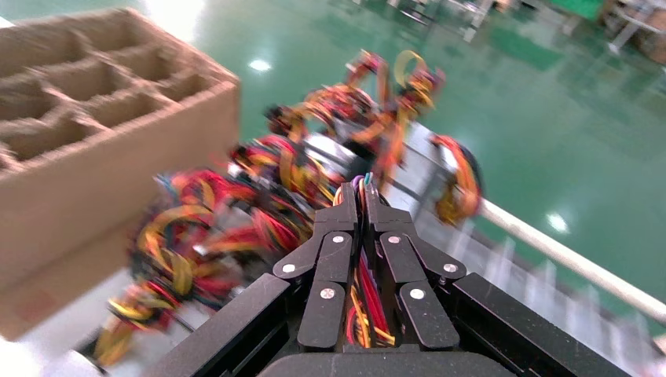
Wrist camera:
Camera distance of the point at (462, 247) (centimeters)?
Approximately 55.1 cm
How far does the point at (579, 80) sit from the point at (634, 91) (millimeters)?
Approximately 792 mm
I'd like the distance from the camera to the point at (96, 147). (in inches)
Approximately 14.6 in
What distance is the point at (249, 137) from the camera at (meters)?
Approximately 2.039 m
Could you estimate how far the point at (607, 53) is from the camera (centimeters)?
Approximately 451.4 cm
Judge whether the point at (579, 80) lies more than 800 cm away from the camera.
No
